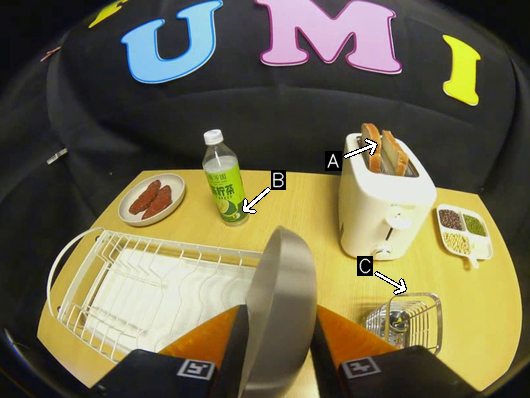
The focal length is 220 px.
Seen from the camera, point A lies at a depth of 267 millimetres.
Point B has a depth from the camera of 410 millimetres.
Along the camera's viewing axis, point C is 263 millimetres out.
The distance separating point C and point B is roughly 330 millimetres.
